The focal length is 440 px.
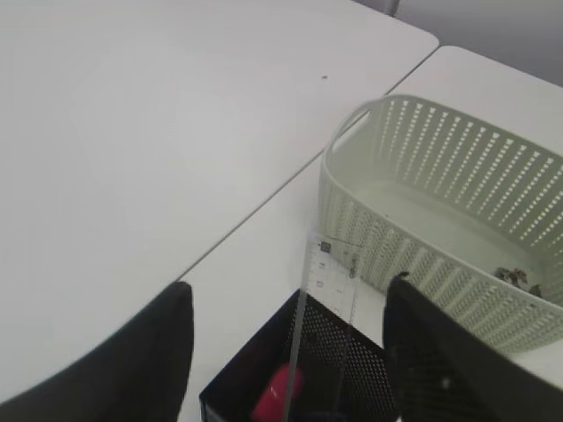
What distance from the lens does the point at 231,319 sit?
322 mm

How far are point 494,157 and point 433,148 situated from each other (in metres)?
0.050

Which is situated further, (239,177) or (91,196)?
(239,177)

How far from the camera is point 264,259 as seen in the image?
35.9cm

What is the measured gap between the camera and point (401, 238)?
0.290 m

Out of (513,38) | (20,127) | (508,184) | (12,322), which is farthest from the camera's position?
(513,38)

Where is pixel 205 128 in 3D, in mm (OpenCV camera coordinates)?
(-80, -87, 456)

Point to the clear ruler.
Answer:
(328, 309)

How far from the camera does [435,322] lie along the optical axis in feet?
0.312

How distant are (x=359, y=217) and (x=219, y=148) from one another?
0.190 m

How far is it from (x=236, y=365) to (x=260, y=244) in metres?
0.173

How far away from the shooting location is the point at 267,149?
17.59 inches

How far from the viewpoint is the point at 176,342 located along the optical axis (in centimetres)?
10.3

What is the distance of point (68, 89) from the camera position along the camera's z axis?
47.1 cm

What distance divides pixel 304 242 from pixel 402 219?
9.8 centimetres

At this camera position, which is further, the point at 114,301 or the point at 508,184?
the point at 508,184

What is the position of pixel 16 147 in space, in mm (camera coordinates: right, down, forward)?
(-245, -59, 407)

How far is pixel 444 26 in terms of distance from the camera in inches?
26.79
